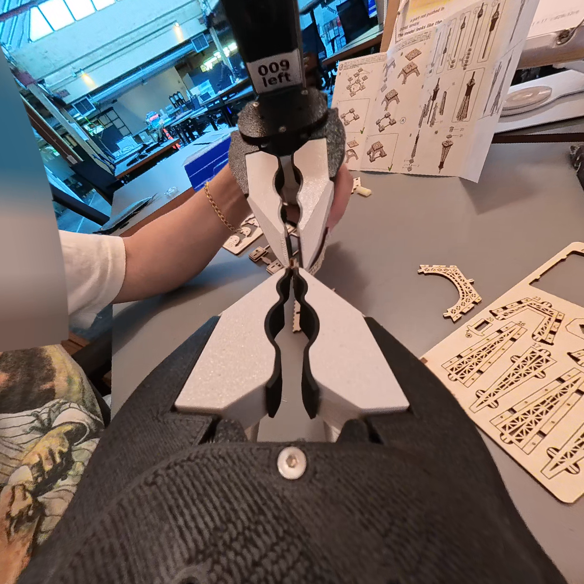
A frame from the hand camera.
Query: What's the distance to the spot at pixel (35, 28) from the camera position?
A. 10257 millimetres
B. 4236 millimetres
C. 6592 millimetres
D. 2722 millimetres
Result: B
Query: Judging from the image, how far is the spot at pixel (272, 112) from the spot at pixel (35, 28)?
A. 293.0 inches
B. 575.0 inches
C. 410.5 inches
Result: A
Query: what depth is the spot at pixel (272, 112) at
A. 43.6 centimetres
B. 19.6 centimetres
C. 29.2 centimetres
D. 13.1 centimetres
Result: B
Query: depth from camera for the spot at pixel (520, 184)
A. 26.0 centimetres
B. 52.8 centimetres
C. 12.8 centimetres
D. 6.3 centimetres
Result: A
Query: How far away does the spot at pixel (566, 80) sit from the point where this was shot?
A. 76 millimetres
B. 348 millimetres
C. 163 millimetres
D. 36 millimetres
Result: B
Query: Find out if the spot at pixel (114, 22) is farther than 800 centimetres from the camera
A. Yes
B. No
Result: B
